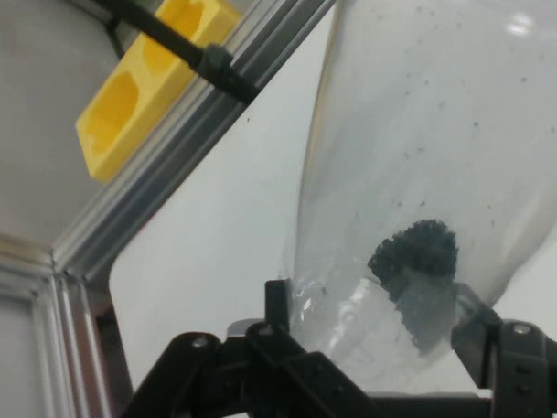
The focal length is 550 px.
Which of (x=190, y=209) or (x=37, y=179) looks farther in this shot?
(x=37, y=179)

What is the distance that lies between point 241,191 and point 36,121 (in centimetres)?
102.1

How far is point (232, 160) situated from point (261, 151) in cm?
4.1

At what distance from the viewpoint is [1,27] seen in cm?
161.6

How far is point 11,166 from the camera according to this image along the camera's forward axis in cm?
116.1

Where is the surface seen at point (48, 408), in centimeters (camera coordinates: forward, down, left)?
(67.9, 24.3, 28.0)

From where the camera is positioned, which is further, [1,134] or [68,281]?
[1,134]

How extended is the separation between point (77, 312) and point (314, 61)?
515 millimetres

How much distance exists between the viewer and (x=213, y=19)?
72.8 cm

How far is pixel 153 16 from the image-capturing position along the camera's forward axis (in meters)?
0.540

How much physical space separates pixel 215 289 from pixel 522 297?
0.277 metres

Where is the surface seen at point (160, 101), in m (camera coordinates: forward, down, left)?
(0.772, -0.150, 0.164)

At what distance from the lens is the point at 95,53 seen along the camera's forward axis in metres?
2.035

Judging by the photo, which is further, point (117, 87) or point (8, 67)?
point (8, 67)

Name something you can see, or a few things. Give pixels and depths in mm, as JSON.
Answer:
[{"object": "yellow block", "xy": [146, 78], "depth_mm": 796}]

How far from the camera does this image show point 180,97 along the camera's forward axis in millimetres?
766

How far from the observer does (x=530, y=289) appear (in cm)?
32.9

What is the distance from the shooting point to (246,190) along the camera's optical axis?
0.538m
